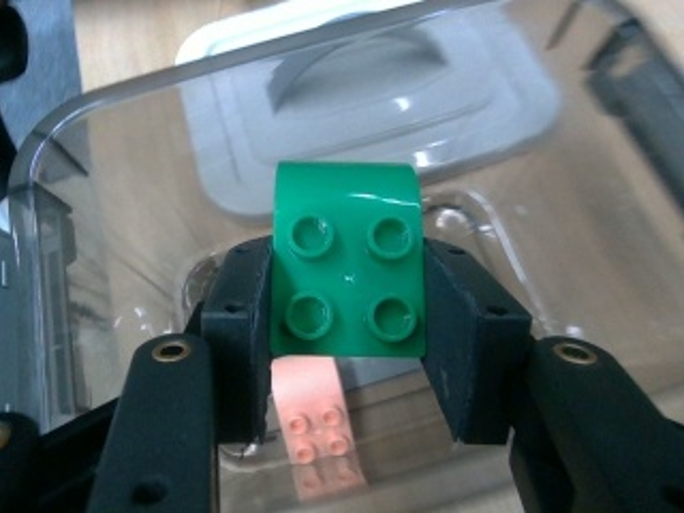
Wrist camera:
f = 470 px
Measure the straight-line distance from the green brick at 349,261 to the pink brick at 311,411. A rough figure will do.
About 14 cm, straight-line.
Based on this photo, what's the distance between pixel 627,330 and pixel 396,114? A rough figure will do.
I'd say 19 cm.
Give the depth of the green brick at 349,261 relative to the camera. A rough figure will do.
Maybe 10 cm.
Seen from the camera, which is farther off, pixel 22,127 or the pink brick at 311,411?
Pixel 22,127 is deeper.
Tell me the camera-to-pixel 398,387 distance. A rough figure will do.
It's about 25 cm away.
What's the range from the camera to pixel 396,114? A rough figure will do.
Close to 31 cm.
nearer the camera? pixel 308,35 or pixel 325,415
Pixel 308,35 is nearer.
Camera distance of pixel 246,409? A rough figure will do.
About 8 cm from the camera.
